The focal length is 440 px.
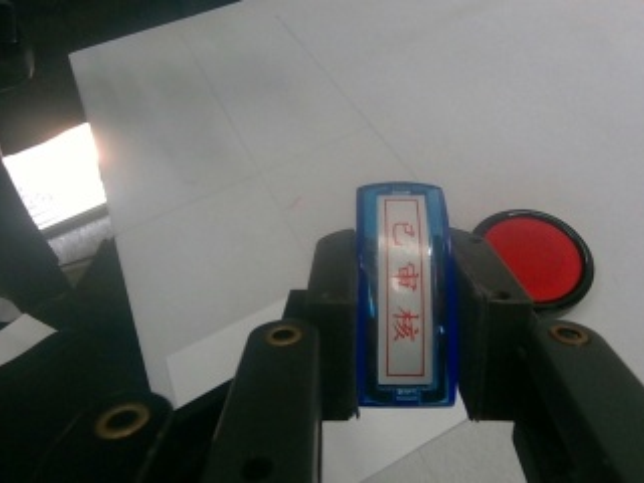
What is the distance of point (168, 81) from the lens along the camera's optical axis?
0.403 metres

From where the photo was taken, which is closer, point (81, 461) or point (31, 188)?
point (81, 461)

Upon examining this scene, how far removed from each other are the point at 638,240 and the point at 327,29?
1.062ft

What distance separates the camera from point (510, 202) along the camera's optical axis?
27.5 centimetres

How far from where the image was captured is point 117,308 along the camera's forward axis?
0.309 meters

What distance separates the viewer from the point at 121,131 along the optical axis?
1.218 feet

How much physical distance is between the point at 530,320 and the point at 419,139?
0.864 ft

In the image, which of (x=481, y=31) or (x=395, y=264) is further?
(x=481, y=31)

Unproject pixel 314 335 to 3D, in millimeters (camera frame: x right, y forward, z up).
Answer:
(-1, 72, -15)

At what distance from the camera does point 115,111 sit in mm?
388

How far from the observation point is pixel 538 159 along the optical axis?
291 millimetres

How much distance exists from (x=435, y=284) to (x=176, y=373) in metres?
0.195

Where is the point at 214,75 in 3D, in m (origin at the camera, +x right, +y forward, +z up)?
(-0.095, 0.399, 0.149)

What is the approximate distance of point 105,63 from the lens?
1.421 feet

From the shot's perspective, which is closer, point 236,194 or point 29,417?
point 29,417

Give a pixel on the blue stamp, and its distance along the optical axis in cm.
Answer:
[403, 302], 8.9 cm

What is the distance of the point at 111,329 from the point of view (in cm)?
29.5
